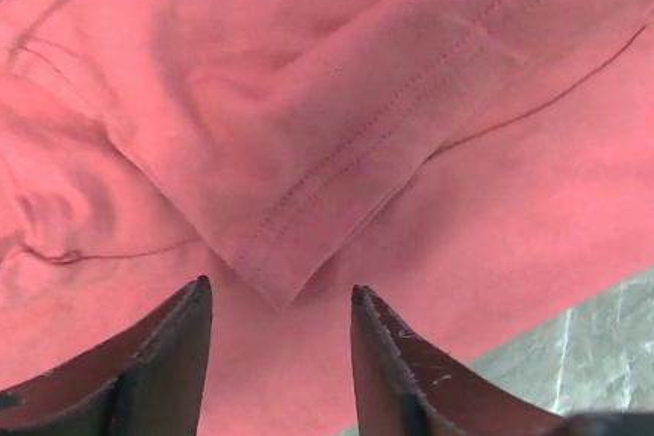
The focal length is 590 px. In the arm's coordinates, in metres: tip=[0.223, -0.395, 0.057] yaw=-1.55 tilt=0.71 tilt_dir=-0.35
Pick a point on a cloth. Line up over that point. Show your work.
Cloth: pixel (468, 90)
Going straight down, the gripper lands at: (256, 265)
Error right in the image: about 0.063 m
Error up in the image: about 0.051 m
Image right, in the arm's axes = (cos(yaw), sin(yaw)) = (cos(-1.55), sin(-1.55)) = (0.021, -1.000)
Image up, in the arm's axes = (-sin(yaw), cos(yaw)) = (1.000, 0.021)
Move = error right * image right + error up * image up = 0.063 * (0.021, -1.000) + 0.051 * (1.000, 0.021) = (0.052, -0.062) m
Goal = tip + move = (0.223, -0.395) + (0.052, -0.062) = (0.275, -0.457) m
Distance to move = sqrt(0.052^2 + (-0.062)^2) = 0.081 m
Lined up before moving (within 0.02 m)? 0.081 >= 0.02, so no
